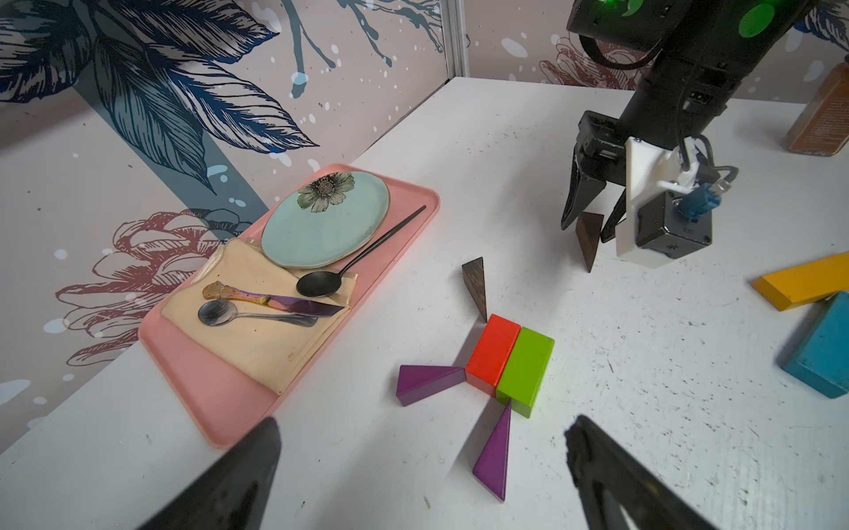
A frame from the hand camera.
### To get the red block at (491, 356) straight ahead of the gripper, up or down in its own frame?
It's down in the gripper's frame.

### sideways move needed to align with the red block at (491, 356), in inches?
Roughly 2.4 in to the right.

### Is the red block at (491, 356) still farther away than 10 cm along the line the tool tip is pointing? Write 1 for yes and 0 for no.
1

